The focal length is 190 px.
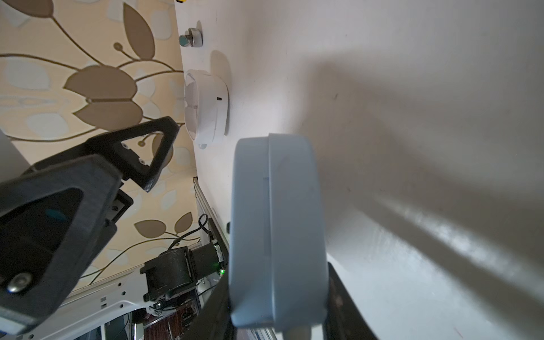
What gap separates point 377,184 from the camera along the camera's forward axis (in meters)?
0.098

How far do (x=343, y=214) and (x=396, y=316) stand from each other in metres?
0.056

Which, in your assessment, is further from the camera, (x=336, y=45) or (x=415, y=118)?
(x=336, y=45)

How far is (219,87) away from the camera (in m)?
0.246

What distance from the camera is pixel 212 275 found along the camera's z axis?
0.449 metres

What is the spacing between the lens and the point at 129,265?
26.60 inches

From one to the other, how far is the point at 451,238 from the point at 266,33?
16.5 cm

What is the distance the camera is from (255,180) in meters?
0.080

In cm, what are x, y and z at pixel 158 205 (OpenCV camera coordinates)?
(-40.8, 12.5, 65.5)

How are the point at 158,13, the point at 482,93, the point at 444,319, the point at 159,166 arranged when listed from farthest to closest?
1. the point at 158,13
2. the point at 159,166
3. the point at 444,319
4. the point at 482,93

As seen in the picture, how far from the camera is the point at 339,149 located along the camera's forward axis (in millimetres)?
113

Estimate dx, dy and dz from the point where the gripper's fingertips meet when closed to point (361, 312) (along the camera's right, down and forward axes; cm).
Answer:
(5.5, 3.8, 2.9)

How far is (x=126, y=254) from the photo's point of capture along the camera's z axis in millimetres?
656

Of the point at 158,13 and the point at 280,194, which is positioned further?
the point at 158,13

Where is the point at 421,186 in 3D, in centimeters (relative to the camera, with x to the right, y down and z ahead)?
(6.2, 0.8, 8.2)

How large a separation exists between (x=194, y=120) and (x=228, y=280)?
0.862 feet

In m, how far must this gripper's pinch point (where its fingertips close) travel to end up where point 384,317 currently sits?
0.071

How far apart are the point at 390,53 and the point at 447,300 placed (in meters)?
0.102

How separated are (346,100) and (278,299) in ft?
0.304

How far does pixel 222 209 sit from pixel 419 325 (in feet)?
1.151

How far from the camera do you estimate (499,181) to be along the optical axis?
0.063 meters

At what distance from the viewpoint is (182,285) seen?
403mm

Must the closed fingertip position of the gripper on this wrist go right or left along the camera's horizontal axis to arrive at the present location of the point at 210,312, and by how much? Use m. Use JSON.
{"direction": "left", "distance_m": 0.023}

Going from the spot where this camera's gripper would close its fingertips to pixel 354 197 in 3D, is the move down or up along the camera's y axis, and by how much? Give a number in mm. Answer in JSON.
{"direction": "up", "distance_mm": 34}

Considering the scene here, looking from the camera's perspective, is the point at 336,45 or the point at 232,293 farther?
the point at 336,45

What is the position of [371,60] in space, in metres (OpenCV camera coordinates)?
(0.044, -0.046, 0.088)

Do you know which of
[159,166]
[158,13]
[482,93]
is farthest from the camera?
[158,13]
